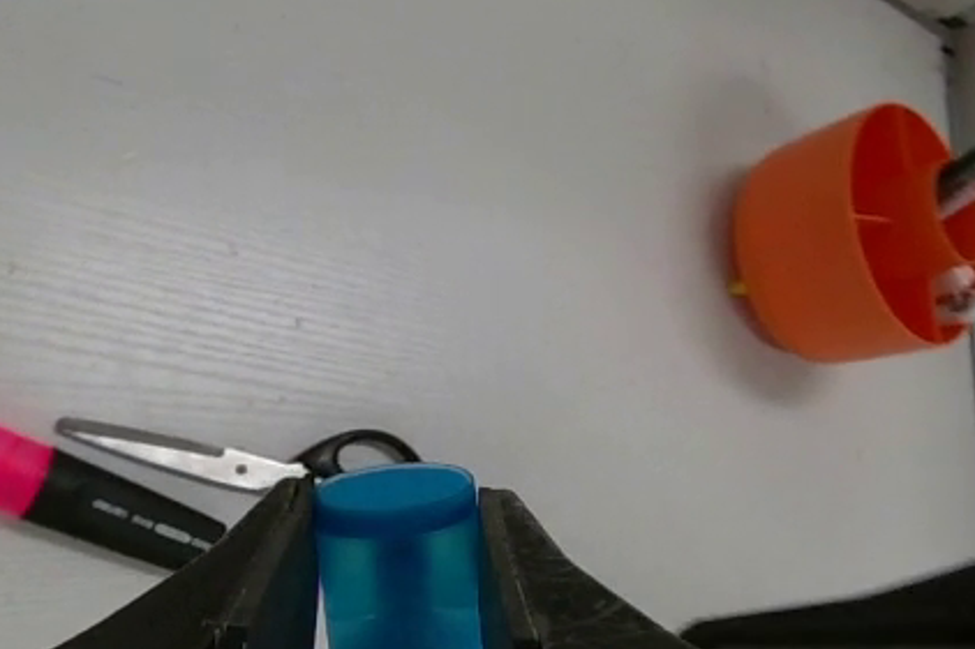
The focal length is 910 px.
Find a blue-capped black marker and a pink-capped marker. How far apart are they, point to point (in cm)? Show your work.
Blue-capped black marker: pixel (398, 530), depth ≈ 13.7 cm
Pink-capped marker: pixel (28, 481), depth ≈ 30.6 cm
Gap in the image plane ≈ 13.4 cm
Depth gap = 30.6 − 13.7 = 16.9 cm
Distance = √(gap in the image plane² + depth gap²) = √(13.4² + 16.9²) = 21.6 cm
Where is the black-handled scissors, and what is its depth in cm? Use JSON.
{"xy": [234, 470], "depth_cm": 36.3}
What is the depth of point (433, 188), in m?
0.445
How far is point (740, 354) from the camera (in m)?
0.568
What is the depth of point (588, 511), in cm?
47.5
